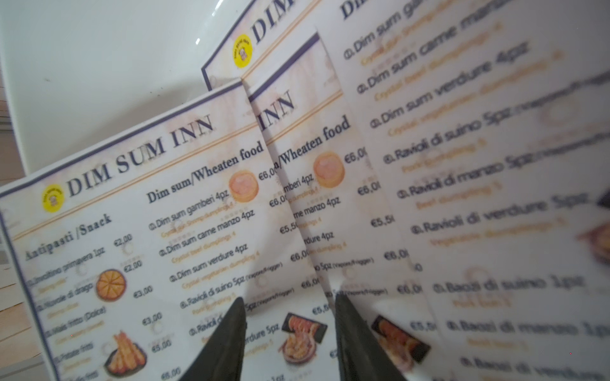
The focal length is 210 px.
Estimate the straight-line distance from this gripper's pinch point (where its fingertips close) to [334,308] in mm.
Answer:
19

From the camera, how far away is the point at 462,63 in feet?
0.191

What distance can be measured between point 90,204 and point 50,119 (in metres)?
0.055

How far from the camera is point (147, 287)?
0.333 feet

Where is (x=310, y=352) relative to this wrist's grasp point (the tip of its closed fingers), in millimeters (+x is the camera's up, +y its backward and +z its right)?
(-23, -7, 8)

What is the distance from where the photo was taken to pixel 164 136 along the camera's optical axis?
3.90 inches

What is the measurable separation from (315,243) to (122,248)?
92mm

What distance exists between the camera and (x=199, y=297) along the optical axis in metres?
0.100

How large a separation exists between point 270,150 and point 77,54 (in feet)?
0.362

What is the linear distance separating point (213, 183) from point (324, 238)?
0.057m

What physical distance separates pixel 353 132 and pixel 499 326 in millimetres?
72

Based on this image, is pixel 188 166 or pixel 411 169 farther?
pixel 188 166

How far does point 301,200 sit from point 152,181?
0.070 metres

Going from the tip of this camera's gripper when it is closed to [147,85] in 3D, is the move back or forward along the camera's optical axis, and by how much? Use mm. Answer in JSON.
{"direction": "forward", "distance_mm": 21}

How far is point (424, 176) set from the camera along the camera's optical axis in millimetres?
68

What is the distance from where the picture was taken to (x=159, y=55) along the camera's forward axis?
0.113 m

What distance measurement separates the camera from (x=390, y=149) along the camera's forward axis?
0.073m

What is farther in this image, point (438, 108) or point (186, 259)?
point (186, 259)

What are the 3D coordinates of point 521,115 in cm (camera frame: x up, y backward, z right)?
(1.7, -5.3, 5.8)

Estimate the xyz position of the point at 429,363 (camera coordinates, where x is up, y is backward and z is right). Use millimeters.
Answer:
(-61, -79, 51)

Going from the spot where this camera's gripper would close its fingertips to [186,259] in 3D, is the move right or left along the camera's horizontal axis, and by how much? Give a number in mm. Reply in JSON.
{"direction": "left", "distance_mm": 51}

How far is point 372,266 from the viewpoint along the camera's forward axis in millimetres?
85

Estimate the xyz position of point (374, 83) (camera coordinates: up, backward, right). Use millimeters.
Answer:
(33, -72, 28)

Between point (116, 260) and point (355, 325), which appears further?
point (116, 260)

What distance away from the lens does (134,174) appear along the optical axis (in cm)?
10.0
